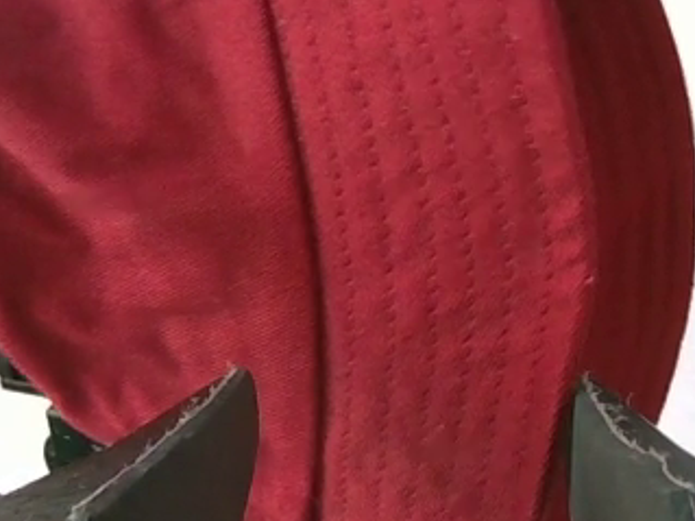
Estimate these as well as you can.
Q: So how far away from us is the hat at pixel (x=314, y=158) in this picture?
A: 15.0 cm
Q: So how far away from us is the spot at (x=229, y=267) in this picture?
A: 16.5 cm
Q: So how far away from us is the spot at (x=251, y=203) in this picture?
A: 16.0 cm
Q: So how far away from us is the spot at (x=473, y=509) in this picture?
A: 15.4 cm
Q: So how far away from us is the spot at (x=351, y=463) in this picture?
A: 16.7 cm
